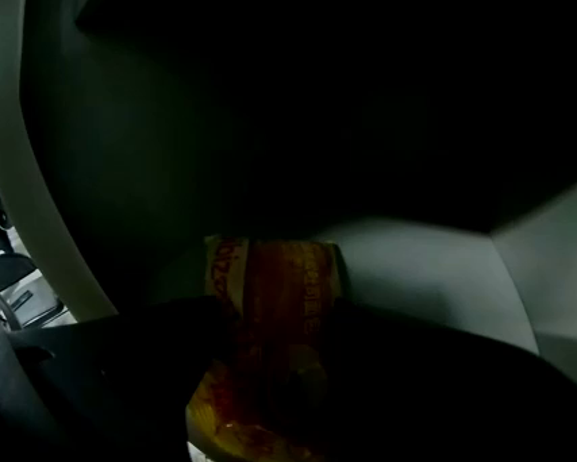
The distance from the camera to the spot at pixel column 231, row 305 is 10.0 cm.
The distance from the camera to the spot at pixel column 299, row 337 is 10.0 cm.
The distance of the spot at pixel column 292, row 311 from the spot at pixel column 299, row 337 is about 1.3 cm.
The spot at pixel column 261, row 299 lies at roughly 10.2 cm from the camera.
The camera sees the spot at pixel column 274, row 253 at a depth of 10.9 cm.
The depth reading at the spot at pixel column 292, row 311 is 10.3 cm.
